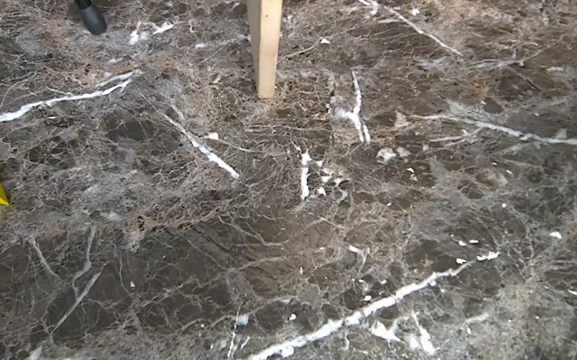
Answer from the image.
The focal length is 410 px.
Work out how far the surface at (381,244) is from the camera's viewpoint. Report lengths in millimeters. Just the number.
310
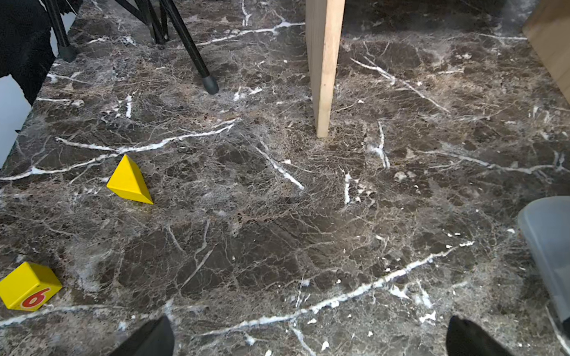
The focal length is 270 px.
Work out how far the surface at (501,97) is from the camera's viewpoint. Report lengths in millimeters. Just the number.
377
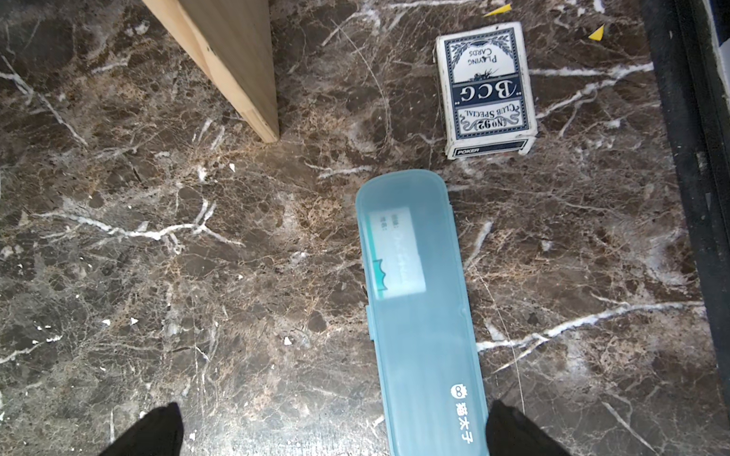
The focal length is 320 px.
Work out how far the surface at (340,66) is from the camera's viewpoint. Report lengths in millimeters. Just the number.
298
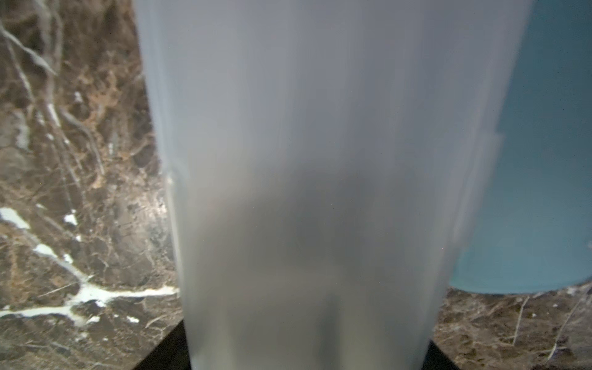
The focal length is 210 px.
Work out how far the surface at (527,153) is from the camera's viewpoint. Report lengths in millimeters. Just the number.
88
